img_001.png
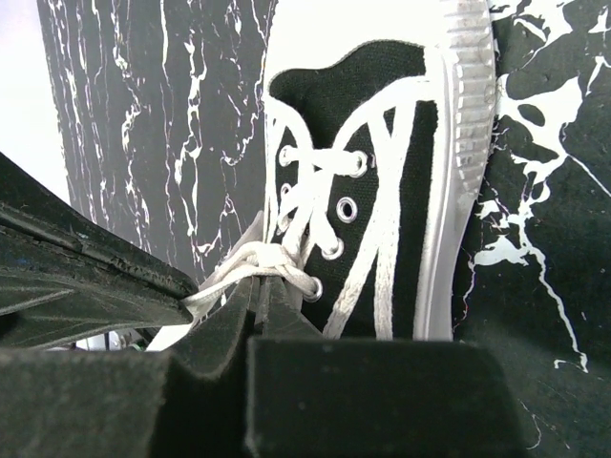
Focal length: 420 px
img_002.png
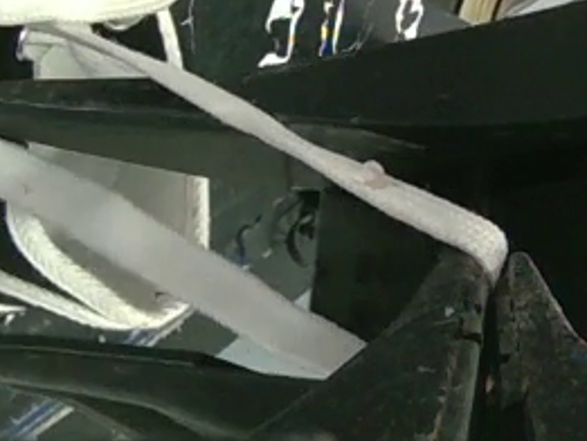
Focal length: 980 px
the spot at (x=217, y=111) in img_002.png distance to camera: 16.7cm
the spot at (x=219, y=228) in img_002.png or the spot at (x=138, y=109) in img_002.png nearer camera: the spot at (x=138, y=109) in img_002.png
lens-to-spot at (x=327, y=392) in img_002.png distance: 8.6cm
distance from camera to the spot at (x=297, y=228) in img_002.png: 51.4cm
